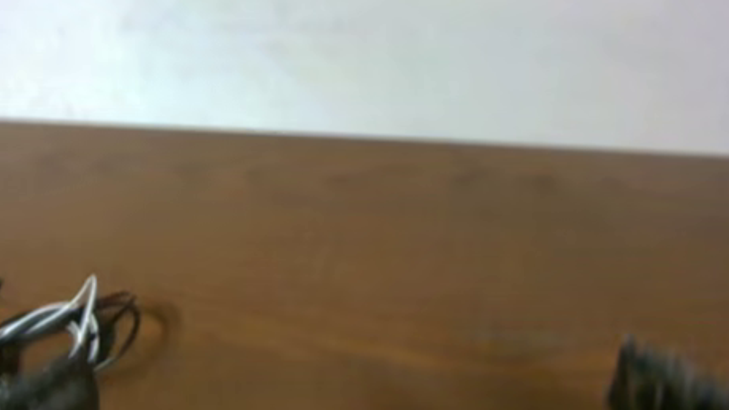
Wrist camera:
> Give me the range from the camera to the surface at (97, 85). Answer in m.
That's 0.665m.
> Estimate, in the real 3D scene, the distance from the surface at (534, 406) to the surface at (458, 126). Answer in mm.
About 351mm, straight-line.
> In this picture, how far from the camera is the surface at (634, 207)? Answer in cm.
Estimated at 52.7cm.
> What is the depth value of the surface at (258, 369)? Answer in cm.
38.6cm from the camera.
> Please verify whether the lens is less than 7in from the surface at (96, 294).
nope
